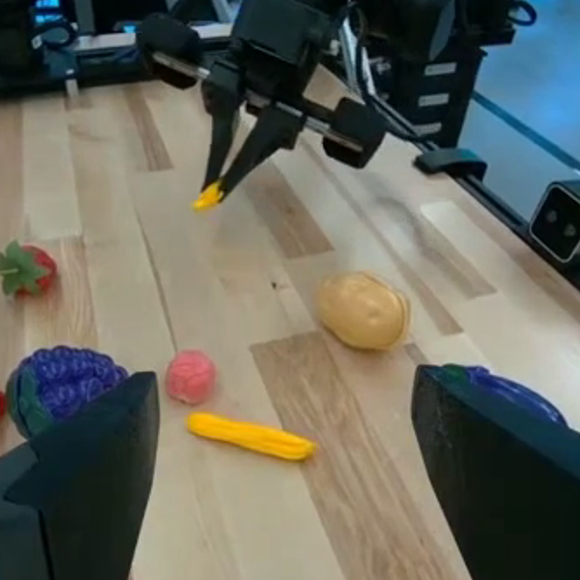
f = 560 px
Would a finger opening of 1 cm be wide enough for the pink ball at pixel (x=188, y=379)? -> nope
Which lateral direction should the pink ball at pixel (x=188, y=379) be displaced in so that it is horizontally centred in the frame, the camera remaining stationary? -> right
